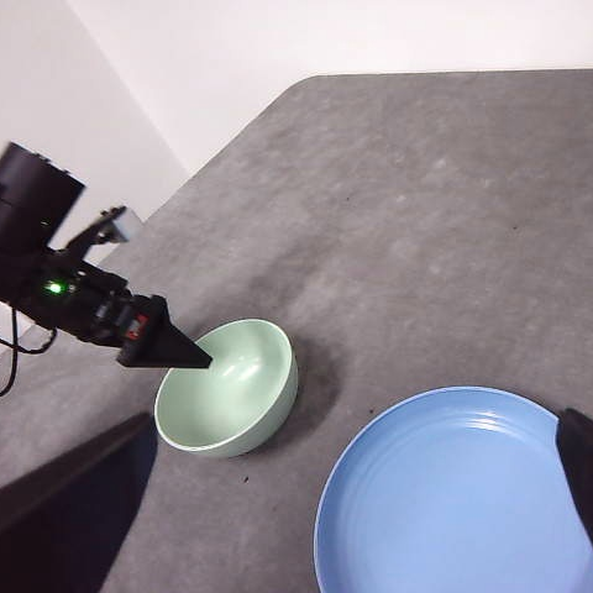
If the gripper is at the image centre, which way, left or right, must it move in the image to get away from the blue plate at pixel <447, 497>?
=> Left
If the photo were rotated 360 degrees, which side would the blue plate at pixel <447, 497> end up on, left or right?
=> Right
